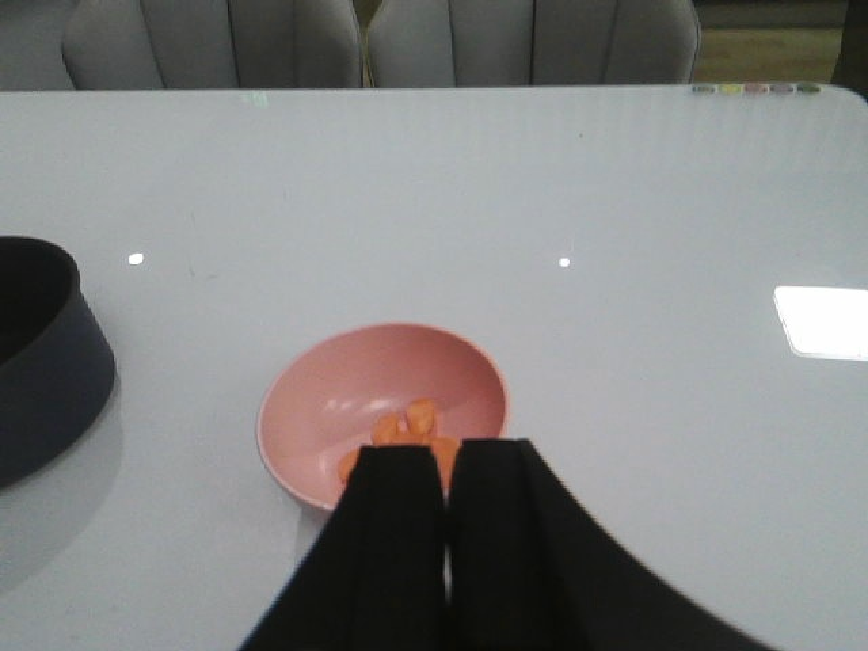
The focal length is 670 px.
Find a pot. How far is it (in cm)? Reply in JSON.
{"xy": [41, 368], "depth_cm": 38.2}
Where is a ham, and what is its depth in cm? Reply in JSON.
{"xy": [414, 422], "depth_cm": 40.6}
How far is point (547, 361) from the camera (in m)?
0.457
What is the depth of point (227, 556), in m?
0.363
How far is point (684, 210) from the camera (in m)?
0.584
